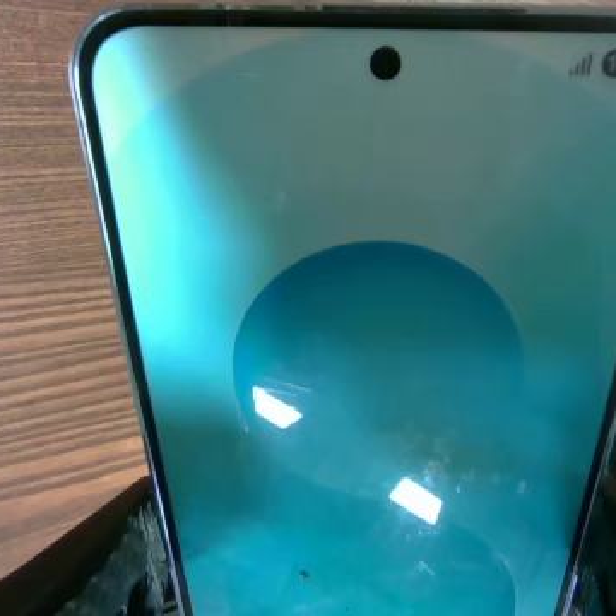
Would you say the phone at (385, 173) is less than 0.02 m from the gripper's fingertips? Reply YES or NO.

NO

